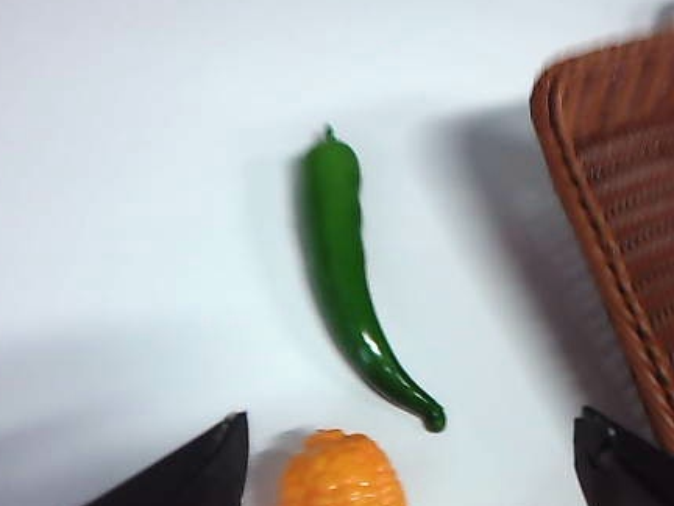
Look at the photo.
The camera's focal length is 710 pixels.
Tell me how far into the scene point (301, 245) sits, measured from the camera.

About 14.8 in.

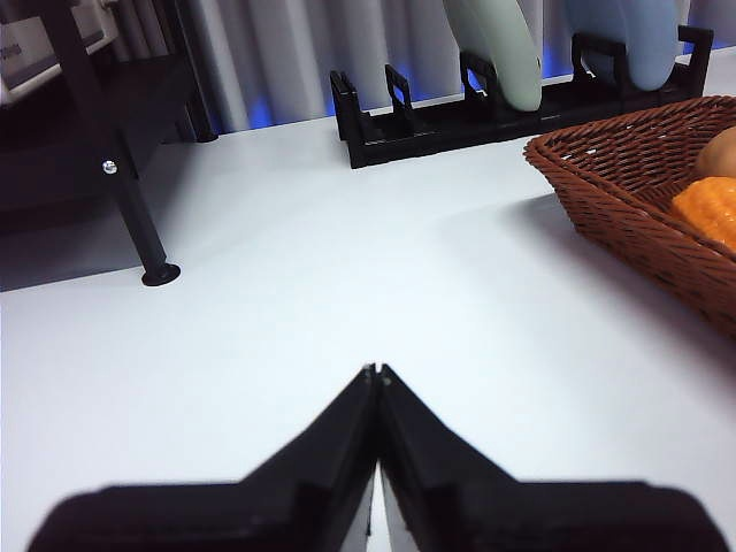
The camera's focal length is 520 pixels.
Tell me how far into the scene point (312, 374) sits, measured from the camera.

About 11.6 in.

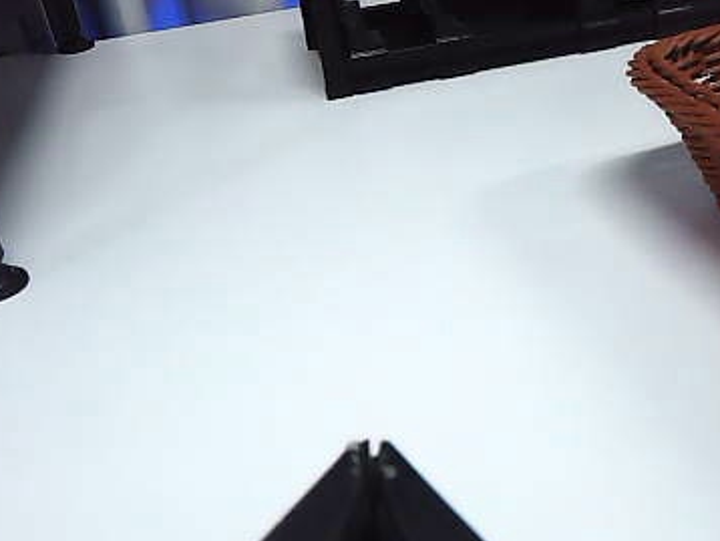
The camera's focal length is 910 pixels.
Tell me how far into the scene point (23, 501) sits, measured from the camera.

About 11.5 in.

